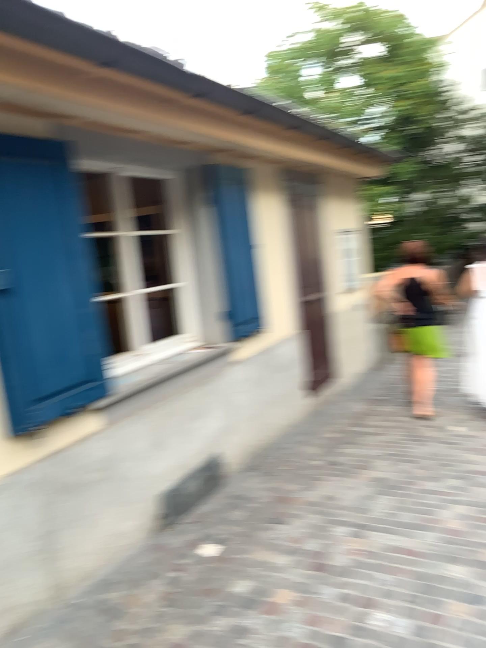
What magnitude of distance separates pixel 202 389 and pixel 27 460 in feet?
4.82

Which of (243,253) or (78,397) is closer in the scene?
(78,397)

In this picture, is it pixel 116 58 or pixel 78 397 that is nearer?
pixel 116 58

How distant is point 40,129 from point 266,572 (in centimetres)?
236

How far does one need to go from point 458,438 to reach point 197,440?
7.35 ft

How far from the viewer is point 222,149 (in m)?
3.90

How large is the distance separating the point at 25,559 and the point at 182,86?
2339 mm

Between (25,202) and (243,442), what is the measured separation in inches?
98.5

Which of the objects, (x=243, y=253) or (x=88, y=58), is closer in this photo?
(x=88, y=58)

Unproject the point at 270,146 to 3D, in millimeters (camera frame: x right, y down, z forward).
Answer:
(208, -1358, 4188)

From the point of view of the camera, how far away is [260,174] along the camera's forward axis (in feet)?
15.5

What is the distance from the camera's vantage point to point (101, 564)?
8.89 ft

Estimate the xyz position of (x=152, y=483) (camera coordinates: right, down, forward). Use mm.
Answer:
(-531, 930, 3115)

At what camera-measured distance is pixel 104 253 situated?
330cm

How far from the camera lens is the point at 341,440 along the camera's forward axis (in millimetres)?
4555

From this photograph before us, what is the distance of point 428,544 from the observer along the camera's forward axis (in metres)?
2.81

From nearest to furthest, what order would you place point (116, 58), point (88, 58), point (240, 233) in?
point (88, 58) < point (116, 58) < point (240, 233)

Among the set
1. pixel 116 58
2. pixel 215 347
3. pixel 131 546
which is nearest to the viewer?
pixel 116 58

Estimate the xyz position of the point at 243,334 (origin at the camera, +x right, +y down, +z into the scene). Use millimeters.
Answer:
(-8, 93, 4168)

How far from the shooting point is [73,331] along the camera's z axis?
8.44ft

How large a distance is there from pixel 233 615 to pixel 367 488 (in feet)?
4.90

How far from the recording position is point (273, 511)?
130 inches

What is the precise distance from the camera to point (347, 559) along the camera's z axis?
8.90 ft
